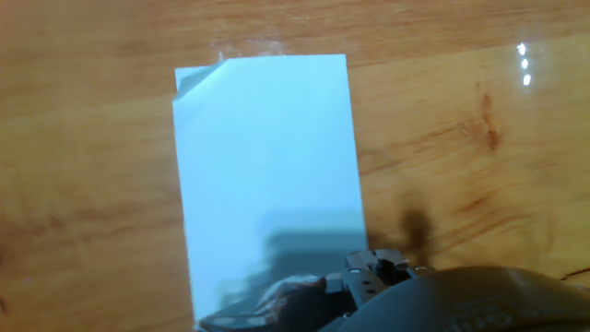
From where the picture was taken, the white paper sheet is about 0.359 m away.
